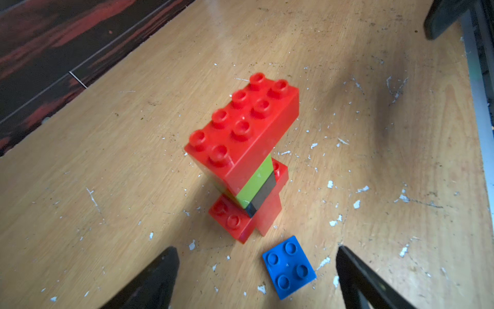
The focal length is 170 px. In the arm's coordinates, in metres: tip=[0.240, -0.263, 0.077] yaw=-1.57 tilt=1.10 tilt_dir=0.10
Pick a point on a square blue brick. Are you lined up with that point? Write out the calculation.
Square blue brick: pixel (288, 267)
Going straight down, the gripper lands at: (265, 264)
Gap right in the picture ≈ 0.018 m
Gap up in the picture ≈ -0.002 m
Picture right, in the arm's axes = (cos(yaw), sin(yaw)) = (cos(-1.57), sin(-1.57)) = (0.001, -1.000)
Picture up, in the arm's axes = (-sin(yaw), cos(yaw)) = (1.000, 0.001)
Move = gap right × picture right + gap up × picture up = 0.018 × (0.001, -1.000) + (-0.002) × (1.000, 0.001) = (-0.002, -0.018) m
Goal = tip + move = (0.240, -0.263) + (-0.002, -0.018) = (0.238, -0.281) m
Distance to move = √((-0.002)² + (-0.018)²) = 0.018 m
Lined up (within 0.02 m)? 0.018 < 0.02, so yes
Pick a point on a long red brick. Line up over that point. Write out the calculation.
Long red brick: pixel (240, 114)
Going straight down, the gripper lands at: (265, 264)
Gap right in the picture ≈ 0.003 m
Gap up in the picture ≈ 0.054 m
Picture right, in the arm's axes = (cos(yaw), sin(yaw)) = (cos(-1.57), sin(-1.57)) = (0.001, -1.000)
Picture up, in the arm's axes = (-sin(yaw), cos(yaw)) = (1.000, 0.001)
Move = gap right × picture right + gap up × picture up = 0.003 × (0.001, -1.000) + 0.054 × (1.000, 0.001) = (0.054, -0.003) m
Goal = tip + move = (0.240, -0.263) + (0.054, -0.003) = (0.294, -0.266) m
Distance to move = √(0.054² + (-0.003)²) = 0.054 m
Lined up to begin with (within 0.02 m)? 0.054 ≥ 0.02, so no
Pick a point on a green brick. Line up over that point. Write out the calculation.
Green brick: pixel (256, 182)
Going straight down, the gripper lands at: (265, 264)
Gap right in the picture ≈ 0.006 m (as if seen from straight overhead; perspective puts the point's pixel left of the landing spot)
Gap up in the picture ≈ 0.032 m
Picture right, in the arm's axes = (cos(yaw), sin(yaw)) = (cos(-1.57), sin(-1.57)) = (0.001, -1.000)
Picture up, in the arm's axes = (-sin(yaw), cos(yaw)) = (1.000, 0.001)
Move = gap right × picture right + gap up × picture up = 0.006 × (0.001, -1.000) + 0.032 × (1.000, 0.001) = (0.032, -0.006) m
Goal = tip + move = (0.240, -0.263) + (0.032, -0.006) = (0.272, -0.269) m
Distance to move = √(0.032² + (-0.006)²) = 0.033 m
Lined up to begin with (within 0.02 m)? 0.033 ≥ 0.02, so no
